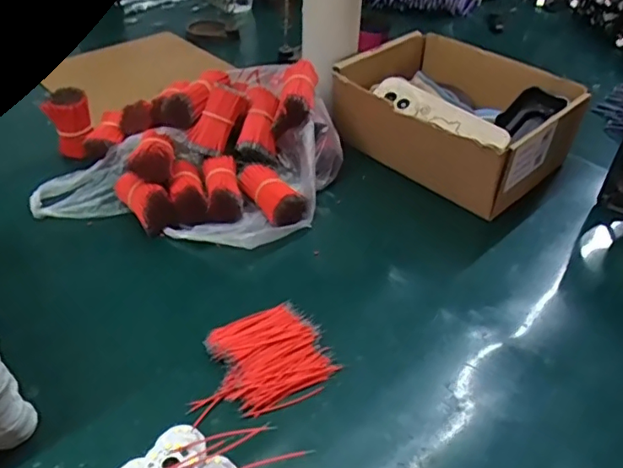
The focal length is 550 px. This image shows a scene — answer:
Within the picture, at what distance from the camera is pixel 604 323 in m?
0.454

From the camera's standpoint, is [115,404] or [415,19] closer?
[115,404]

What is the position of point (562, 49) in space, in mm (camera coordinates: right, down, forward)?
(451, -331, 994)

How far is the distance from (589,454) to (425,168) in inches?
11.58

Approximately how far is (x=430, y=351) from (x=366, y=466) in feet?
0.354

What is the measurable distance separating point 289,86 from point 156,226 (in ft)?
0.626

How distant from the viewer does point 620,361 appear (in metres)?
0.422

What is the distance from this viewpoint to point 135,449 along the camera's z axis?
0.347 meters

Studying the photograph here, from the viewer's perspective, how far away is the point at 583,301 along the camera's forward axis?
48.2cm

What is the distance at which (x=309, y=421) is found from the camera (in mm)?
370

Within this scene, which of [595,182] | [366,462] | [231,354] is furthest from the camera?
[595,182]

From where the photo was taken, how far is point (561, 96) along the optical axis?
1.900 feet

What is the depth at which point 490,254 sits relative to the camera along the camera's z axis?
0.501 meters

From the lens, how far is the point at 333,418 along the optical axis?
0.369 metres

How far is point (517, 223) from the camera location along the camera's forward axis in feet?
1.752

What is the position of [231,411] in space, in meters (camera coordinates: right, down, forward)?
(-0.053, 0.118, 0.368)

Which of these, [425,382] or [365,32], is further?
[365,32]

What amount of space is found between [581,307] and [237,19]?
71.4 cm

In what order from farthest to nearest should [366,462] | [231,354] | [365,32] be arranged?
[365,32] > [231,354] > [366,462]

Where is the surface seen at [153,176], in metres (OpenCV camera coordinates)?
(-0.141, -0.051, 0.495)

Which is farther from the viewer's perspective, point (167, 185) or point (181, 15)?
point (181, 15)

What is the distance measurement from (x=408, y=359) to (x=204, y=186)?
0.247m

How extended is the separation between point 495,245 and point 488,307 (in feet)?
0.275
